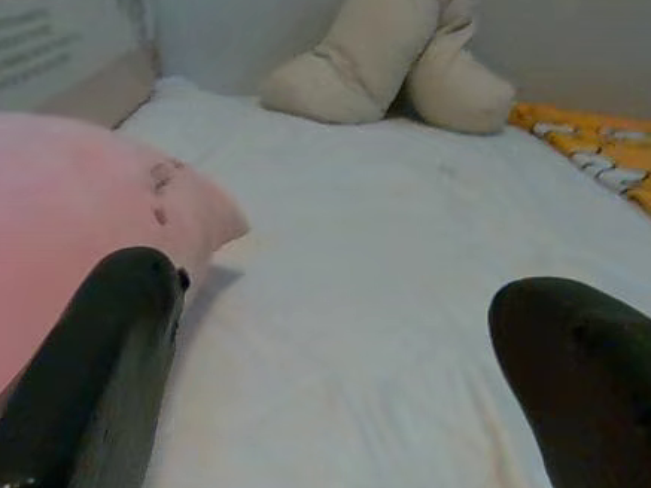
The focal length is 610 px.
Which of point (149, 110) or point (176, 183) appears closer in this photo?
point (176, 183)

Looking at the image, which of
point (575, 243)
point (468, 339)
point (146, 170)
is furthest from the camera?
point (575, 243)

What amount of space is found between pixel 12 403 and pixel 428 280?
54.8 cm

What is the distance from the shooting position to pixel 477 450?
0.377 meters

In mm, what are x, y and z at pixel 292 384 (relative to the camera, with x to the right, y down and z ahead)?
(-23, 94, 408)

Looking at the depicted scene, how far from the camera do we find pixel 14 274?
240 millimetres

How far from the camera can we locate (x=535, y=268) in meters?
0.654

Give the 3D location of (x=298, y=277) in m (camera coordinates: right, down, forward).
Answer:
(-0.026, 0.031, 0.556)

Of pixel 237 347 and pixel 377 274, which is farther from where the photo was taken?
pixel 377 274

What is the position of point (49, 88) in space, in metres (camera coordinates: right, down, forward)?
(-0.337, -0.190, 0.729)

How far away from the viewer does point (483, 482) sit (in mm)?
353

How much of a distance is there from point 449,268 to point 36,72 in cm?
51.9

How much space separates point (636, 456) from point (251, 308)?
43.4cm

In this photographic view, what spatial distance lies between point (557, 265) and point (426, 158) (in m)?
0.353

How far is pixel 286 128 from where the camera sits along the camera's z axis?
3.410 ft

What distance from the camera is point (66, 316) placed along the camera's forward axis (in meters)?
0.077

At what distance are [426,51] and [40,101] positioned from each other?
74.5cm

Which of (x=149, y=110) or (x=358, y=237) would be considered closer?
(x=358, y=237)

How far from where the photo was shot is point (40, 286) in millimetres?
243

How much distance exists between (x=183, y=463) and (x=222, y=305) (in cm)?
17.4

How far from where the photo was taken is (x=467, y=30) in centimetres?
119.4

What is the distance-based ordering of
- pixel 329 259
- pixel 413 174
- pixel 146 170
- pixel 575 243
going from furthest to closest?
pixel 413 174, pixel 575 243, pixel 329 259, pixel 146 170

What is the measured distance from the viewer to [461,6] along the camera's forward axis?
116.9cm
